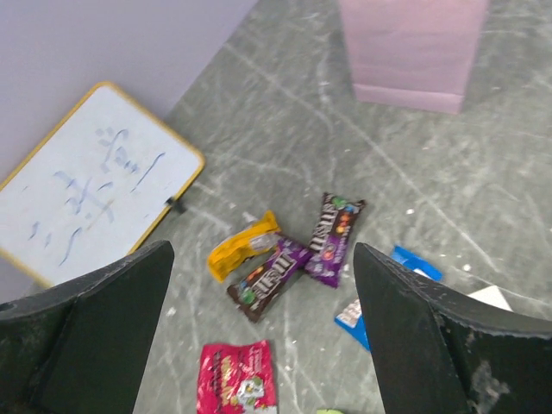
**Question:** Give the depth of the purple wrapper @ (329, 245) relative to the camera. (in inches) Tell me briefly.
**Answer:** Along the camera's viewing axis, the purple wrapper @ (329, 245) is 17.2 inches out.

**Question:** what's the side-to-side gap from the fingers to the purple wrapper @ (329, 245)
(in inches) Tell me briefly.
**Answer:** Taken left-right from the claw, the purple wrapper @ (329, 245) is located 2.6 inches to the right.

